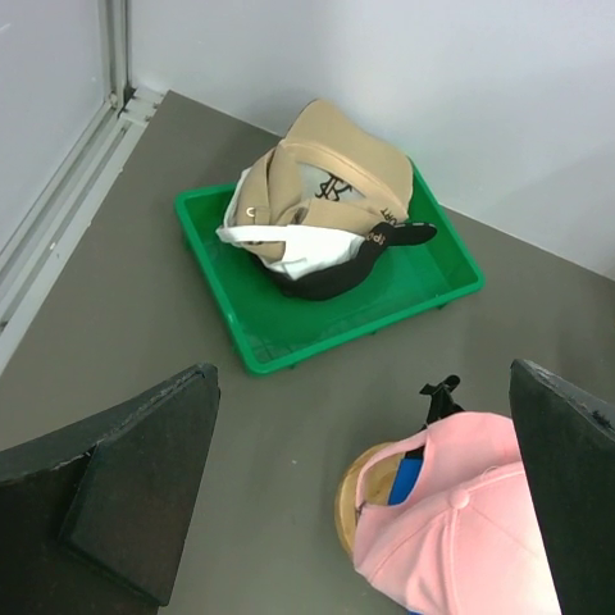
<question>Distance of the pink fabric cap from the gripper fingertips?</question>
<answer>about 11.2 inches</answer>
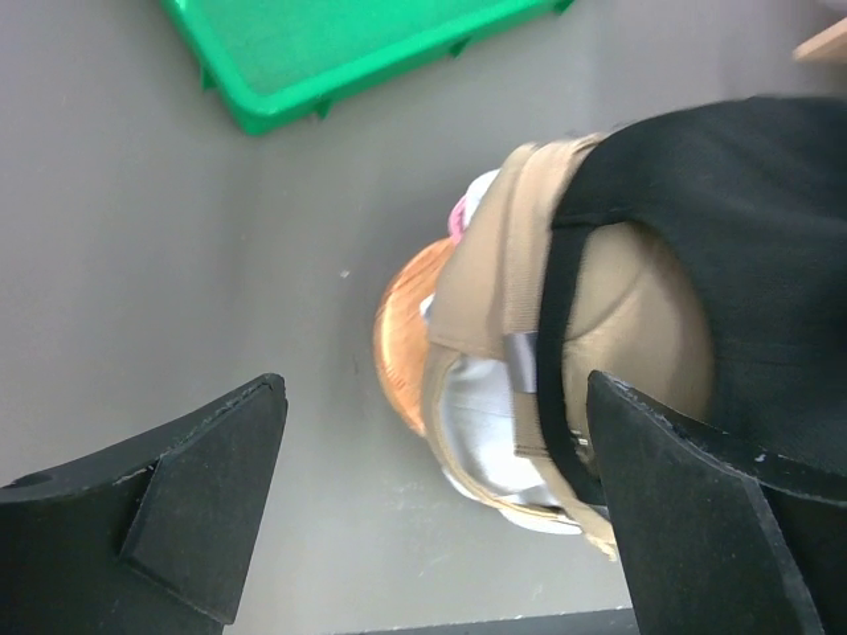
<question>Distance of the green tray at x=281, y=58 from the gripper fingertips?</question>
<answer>about 11.8 inches</answer>
